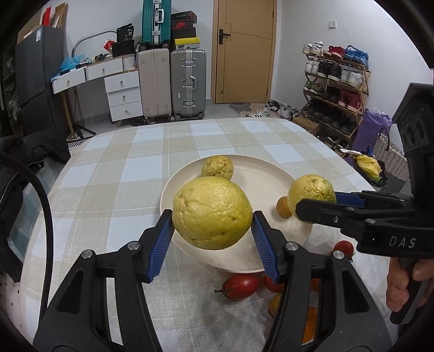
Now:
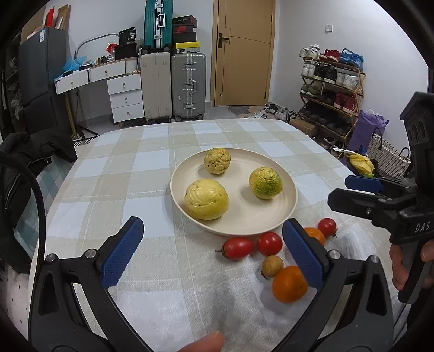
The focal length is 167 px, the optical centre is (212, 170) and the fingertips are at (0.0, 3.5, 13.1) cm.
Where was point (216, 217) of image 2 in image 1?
[215, 245]
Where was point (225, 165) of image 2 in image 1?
[227, 177]
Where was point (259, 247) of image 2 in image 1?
[266, 282]
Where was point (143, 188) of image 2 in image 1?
[132, 203]
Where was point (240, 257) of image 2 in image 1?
[244, 297]
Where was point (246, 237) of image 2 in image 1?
[253, 273]
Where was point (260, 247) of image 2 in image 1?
[268, 283]
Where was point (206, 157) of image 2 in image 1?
[204, 167]
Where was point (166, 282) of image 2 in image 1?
[157, 321]
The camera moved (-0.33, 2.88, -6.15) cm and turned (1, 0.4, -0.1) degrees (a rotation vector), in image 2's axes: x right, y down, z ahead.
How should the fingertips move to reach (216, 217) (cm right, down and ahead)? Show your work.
In image 1: (215, 245)
Lens distortion: too large to triangulate
Estimated depth: about 26.1 cm
Right of the camera: about 0.6 cm
Down from the camera: about 7.7 cm
Offset = (right, down, depth) - fingertips = (0.6, 7.7, 26.1) - (0.0, 3.5, 13.1) = (0.6, 4.2, 13.0) cm
Would the fingertips close on that exact spot? no
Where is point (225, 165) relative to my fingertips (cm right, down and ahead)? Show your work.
In image 1: (227, 177)
Lens distortion: small
Corrected for the turn = (227, 177) rotated by (-1, -0.4, 0.1) degrees = (226, 180)
Shift in y = 180 - 165 = 15 px
Pixels from centre = 180 - 170 = 10 px
Depth = (focal length * move down - pixels from centre * move ahead) / shift = (167 * 2.88 - 10 * (-6.15)) / 15 = (480.96 - (-61.5)) / 15 = 542.46 / 15 = 36.2 cm
Right of the camera = (x - centre x) * depth / focal length = (225 - 212) * 36.2 / 167 = 2.8 cm
Down from the camera = (y - centre y) * depth / focal length = (165 - 170) * 36.2 / 167 = -1.1 cm
Offset = (right, down, depth) - fingertips = (2.8, -1.1, 36.2) - (0.0, 3.5, 13.1) = (2.8, -4.6, 23.1) cm
Would the fingertips close on that exact spot? no
